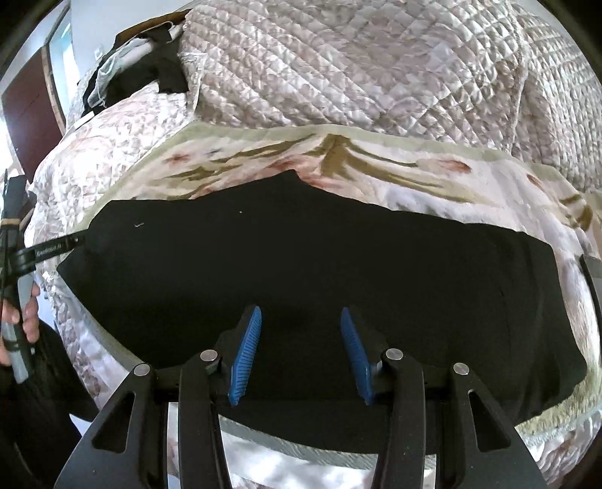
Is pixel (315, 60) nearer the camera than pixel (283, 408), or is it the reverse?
pixel (283, 408)
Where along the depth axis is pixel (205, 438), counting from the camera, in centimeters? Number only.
4.1
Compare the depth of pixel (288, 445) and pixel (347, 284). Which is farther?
pixel (347, 284)
